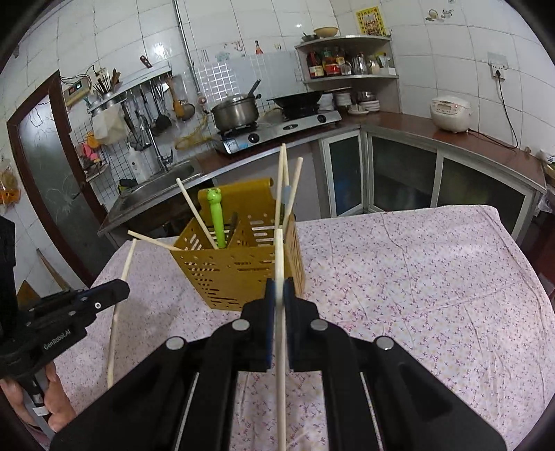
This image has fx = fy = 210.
Question: What's the range from the camera to the spot at pixel 220,184? (in cm)
Answer: 96.1 centimeters.

Question: Please estimate how far the spot at pixel 361,83 lies from the spot at pixel 368,115. (in cm)
Answer: 41.3 centimeters.

Question: Of the spot at pixel 158,213 and the spot at pixel 368,115, which one is farther from the camera?
Answer: The spot at pixel 368,115.

Question: What's the range from the camera to the spot at pixel 97,265? (in cm)
Answer: 119.4 centimeters.

